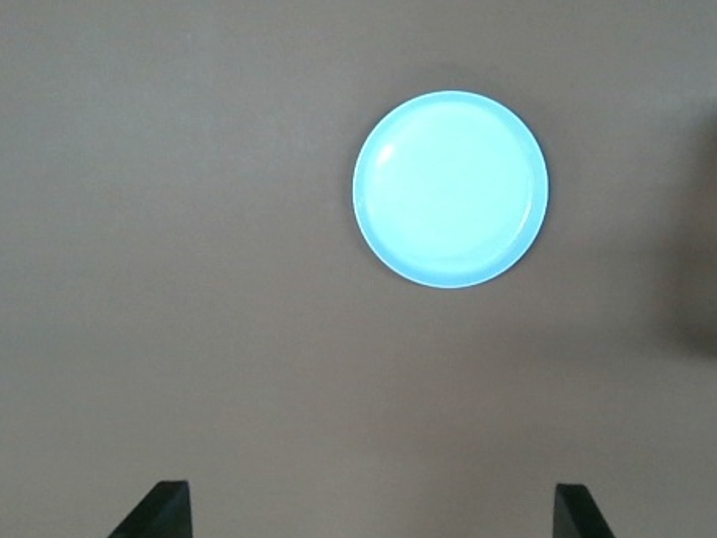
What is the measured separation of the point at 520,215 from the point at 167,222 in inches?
13.84

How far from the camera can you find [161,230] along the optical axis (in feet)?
2.10

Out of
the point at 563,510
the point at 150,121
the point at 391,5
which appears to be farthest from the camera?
the point at 150,121

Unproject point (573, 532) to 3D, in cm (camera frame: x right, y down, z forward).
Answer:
(4.6, 5.6, 12.6)

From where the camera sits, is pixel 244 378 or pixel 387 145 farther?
pixel 244 378

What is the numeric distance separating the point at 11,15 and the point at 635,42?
23.44 inches

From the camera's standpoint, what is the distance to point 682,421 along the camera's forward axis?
0.61 m

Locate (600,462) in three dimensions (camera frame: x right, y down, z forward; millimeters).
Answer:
(254, 203, 623)

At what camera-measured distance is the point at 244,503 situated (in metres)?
0.68

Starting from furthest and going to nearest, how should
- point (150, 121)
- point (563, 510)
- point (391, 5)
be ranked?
point (150, 121) → point (391, 5) → point (563, 510)

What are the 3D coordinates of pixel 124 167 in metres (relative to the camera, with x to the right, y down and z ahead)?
(-0.231, -0.100, 0.636)

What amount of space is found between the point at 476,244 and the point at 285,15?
283mm

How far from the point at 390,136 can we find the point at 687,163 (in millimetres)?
287

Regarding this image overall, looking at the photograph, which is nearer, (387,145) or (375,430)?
(387,145)

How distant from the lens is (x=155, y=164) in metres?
0.63

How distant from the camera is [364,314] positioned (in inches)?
24.75

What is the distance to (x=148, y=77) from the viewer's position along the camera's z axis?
0.62 meters

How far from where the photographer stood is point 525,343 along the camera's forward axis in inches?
24.16

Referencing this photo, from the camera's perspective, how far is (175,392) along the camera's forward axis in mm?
666

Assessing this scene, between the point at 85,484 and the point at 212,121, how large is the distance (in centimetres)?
41.9

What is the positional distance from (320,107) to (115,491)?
469 millimetres

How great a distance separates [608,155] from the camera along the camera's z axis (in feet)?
1.89
